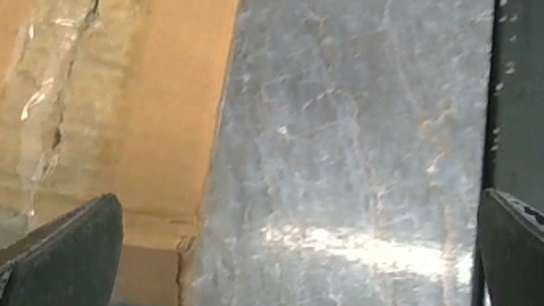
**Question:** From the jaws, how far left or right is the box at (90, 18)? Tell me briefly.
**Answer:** Should be 80 mm to the left.

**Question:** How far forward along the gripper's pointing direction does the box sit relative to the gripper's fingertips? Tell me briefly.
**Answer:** 102 mm forward.

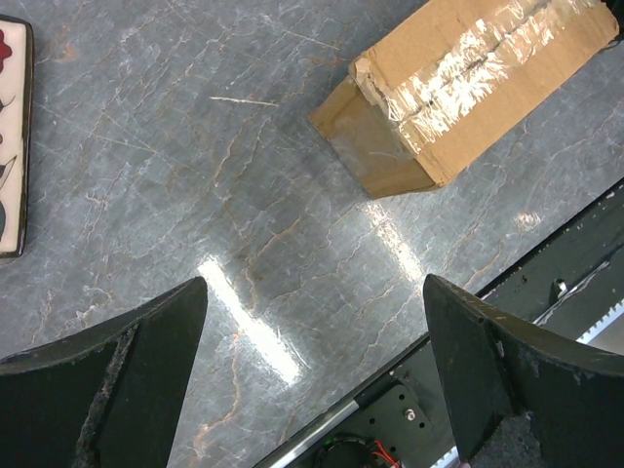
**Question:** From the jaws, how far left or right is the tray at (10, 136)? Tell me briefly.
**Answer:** Should be 271 mm to the left.

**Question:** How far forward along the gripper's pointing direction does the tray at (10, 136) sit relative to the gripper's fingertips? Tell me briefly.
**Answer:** 202 mm forward.

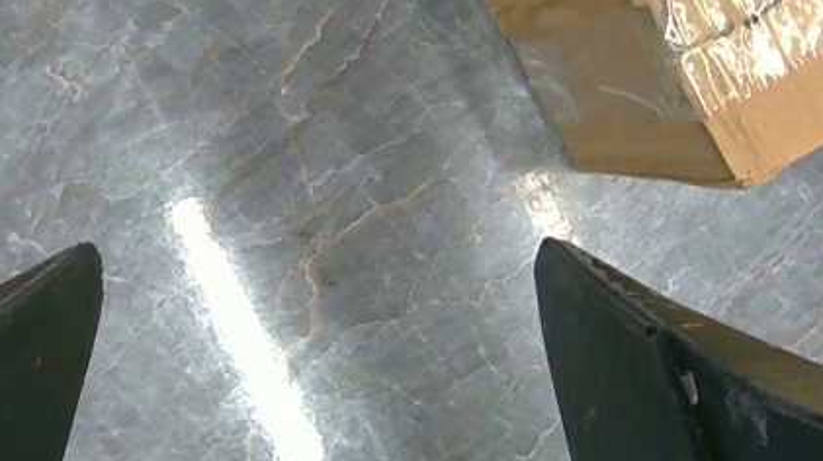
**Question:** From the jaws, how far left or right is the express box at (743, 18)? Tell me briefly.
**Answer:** Should be 153 mm to the right.

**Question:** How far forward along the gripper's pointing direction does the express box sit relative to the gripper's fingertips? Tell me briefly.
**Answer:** 132 mm forward.

